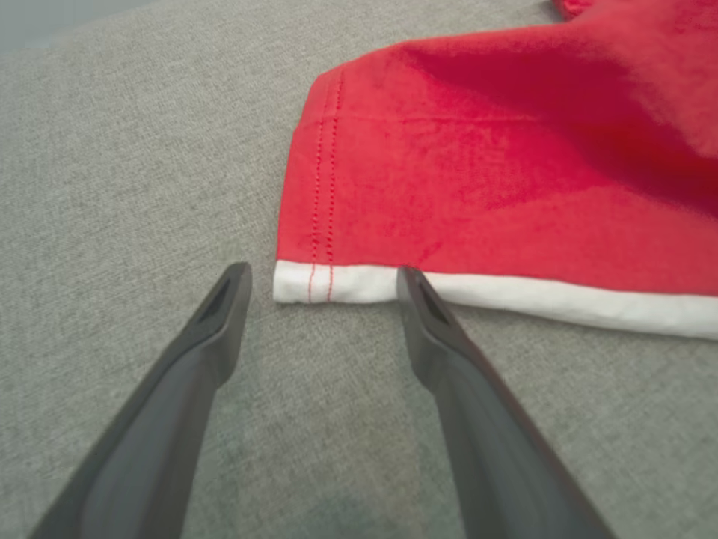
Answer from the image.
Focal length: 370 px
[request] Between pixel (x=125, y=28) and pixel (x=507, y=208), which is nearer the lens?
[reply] Pixel (x=507, y=208) is nearer.
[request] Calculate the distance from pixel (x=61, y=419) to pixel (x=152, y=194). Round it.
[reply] Close to 8 centimeters.
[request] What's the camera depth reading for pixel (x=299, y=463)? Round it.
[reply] Close to 10 centimeters.
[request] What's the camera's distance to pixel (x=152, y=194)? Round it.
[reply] Estimated at 13 centimeters.
